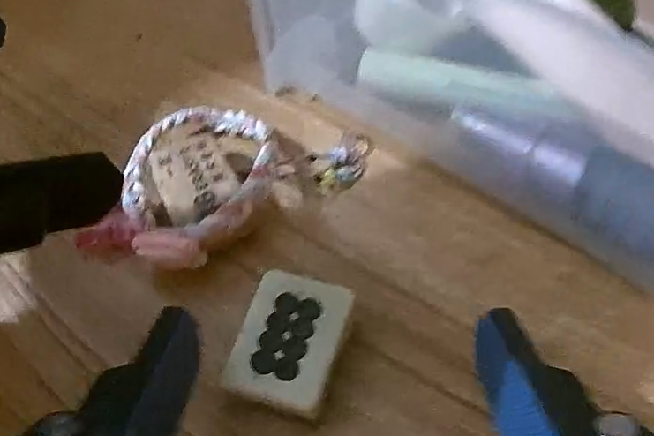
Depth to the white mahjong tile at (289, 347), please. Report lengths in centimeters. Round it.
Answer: 13 cm
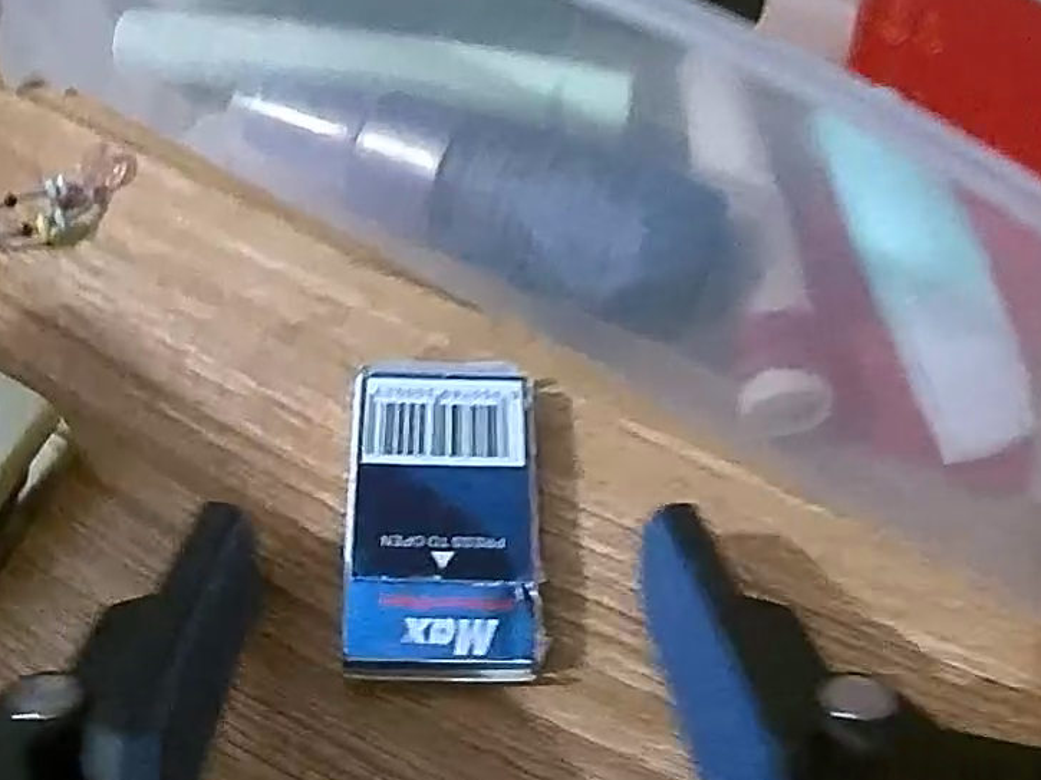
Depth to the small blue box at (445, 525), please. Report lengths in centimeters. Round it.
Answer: 13 cm
